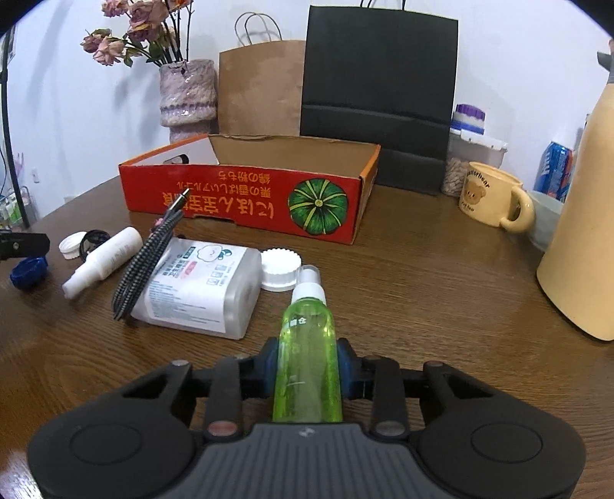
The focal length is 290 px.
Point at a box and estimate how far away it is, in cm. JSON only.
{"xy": [301, 186], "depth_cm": 26.2}
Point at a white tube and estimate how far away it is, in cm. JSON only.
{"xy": [122, 247], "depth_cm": 23.4}
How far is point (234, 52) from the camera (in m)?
0.45
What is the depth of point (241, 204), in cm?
29.4
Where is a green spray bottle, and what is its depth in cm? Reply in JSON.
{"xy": [307, 389], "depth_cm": 10.1}
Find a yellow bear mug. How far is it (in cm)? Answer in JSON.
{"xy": [493, 194], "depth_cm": 34.0}
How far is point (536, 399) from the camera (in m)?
0.14
